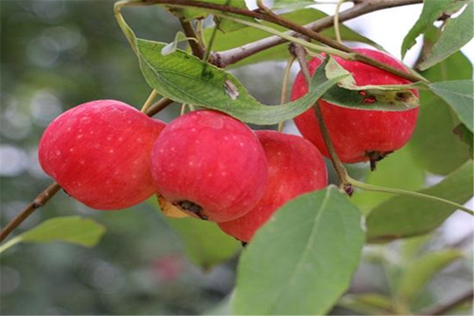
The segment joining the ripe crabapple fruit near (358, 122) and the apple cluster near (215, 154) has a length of 5.3 centimetres.
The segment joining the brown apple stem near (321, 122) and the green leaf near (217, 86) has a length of 3.1 centimetres.
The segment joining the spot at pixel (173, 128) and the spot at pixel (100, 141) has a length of 2.8 centimetres.
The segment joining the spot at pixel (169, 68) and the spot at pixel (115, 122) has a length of 2.4 centimetres.
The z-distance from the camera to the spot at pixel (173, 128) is 31.8 centimetres.
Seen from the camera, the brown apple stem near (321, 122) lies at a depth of 32.9 centimetres.
